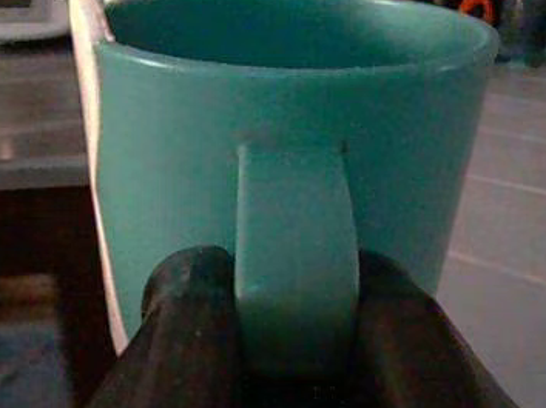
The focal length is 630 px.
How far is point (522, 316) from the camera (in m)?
0.238
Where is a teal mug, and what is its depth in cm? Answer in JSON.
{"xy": [290, 128], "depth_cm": 8.8}
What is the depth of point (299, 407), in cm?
8.0
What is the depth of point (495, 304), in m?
0.246
